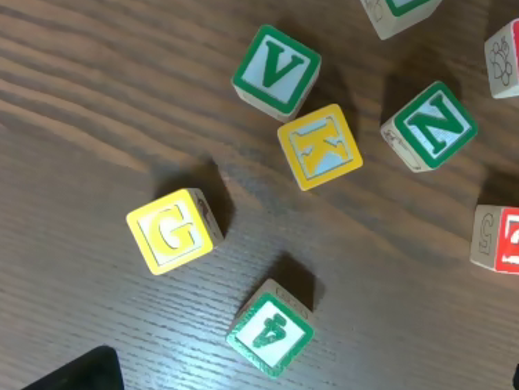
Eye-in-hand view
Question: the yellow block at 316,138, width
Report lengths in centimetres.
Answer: 3.0

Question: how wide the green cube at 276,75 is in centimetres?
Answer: 3.1

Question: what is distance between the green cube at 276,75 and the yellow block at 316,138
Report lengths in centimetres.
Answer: 3.3

